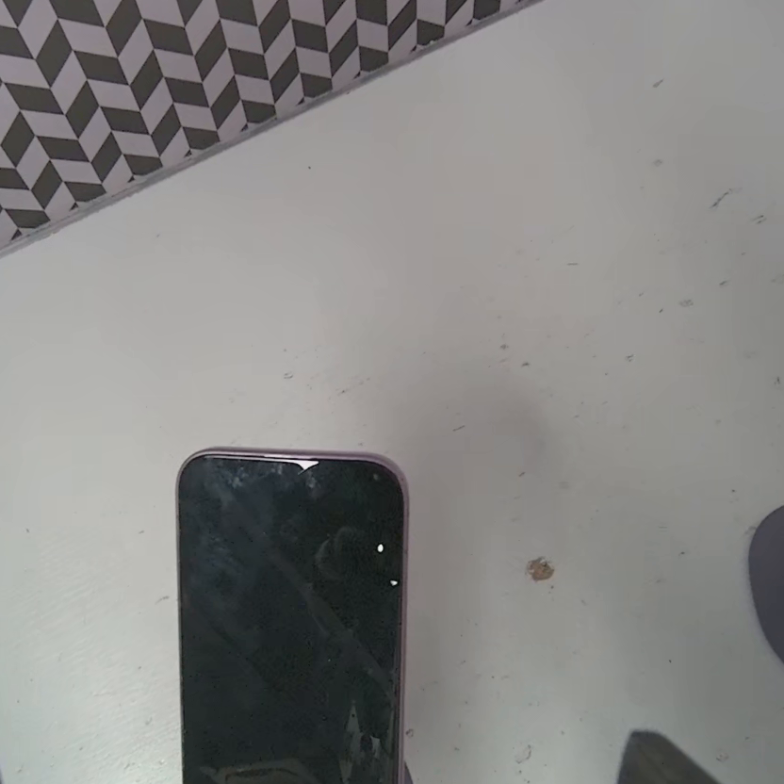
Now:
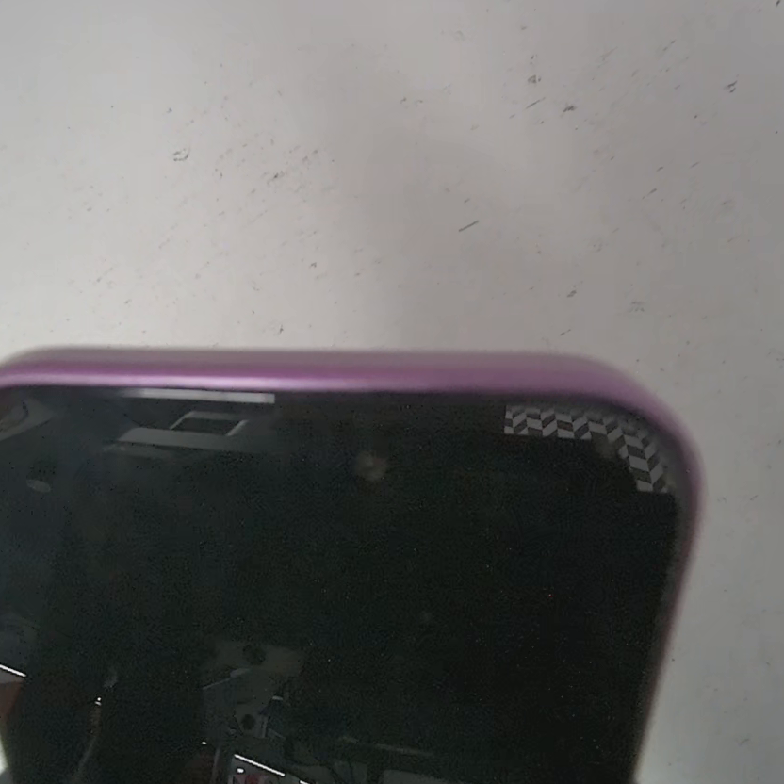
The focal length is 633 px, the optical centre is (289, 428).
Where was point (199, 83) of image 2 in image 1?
[302, 336]
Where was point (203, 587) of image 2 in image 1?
[283, 537]
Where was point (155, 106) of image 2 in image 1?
[275, 347]
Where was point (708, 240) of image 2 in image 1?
[612, 449]
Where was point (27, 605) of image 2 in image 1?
[222, 540]
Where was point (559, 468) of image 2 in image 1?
[397, 499]
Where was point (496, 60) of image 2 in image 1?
[480, 335]
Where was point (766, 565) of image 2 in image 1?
[649, 662]
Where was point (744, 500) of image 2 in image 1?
[634, 617]
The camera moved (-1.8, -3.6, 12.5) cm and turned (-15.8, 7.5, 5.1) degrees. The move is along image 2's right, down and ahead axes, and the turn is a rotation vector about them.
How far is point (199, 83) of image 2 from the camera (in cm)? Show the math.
Same point in image 1: (302, 336)
Lens distortion: small, but non-square pixels can throw off triangulation
Estimated depth ≈ 21.8 cm
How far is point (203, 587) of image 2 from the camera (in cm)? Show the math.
Same point in image 1: (283, 537)
Lens distortion: small, but non-square pixels can throw off triangulation
Estimated depth ≈ 6.5 cm
